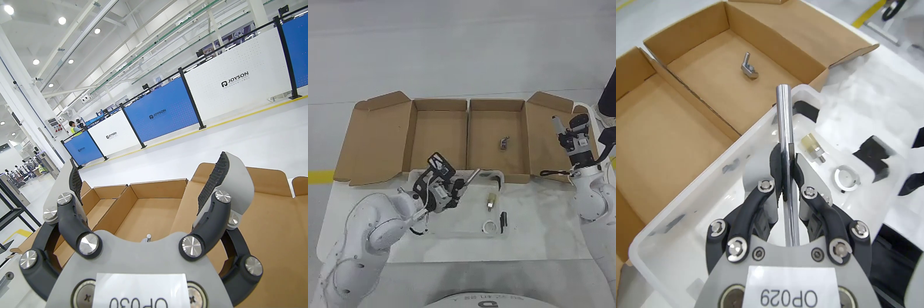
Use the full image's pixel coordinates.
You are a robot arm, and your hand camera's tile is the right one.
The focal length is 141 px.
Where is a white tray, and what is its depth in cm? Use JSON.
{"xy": [693, 186], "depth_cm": 15.5}
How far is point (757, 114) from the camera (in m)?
0.296
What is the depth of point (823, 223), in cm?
7.2
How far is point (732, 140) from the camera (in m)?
0.266
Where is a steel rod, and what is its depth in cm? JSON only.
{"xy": [785, 121], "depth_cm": 12.4}
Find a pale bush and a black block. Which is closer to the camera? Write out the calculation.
Pale bush: pixel (813, 146), depth ≈ 26.0 cm
Black block: pixel (875, 163), depth ≈ 22.2 cm
Compare the depths: 22.2 < 26.0
Closer to the camera: black block
